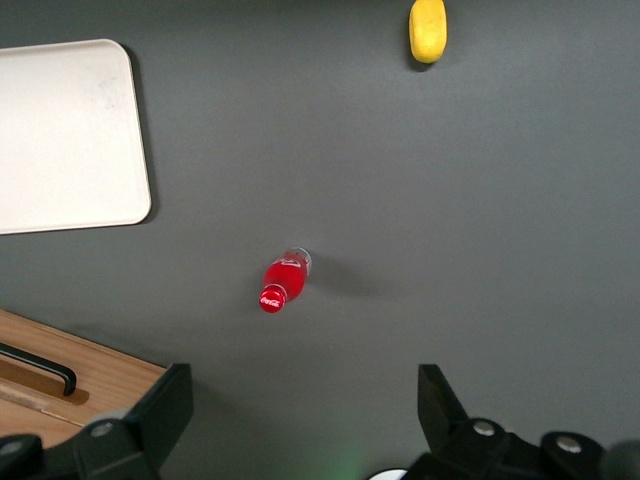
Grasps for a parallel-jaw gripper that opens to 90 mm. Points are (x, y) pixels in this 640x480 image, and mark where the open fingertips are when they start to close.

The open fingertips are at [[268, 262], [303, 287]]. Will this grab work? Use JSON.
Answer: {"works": false, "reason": "slips"}

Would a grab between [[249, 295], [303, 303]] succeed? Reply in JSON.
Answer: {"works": true}

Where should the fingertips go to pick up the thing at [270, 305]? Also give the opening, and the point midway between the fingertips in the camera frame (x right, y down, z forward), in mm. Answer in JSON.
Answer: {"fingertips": [[257, 283], [294, 303]], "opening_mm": 51, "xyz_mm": [-58, 63, 459]}

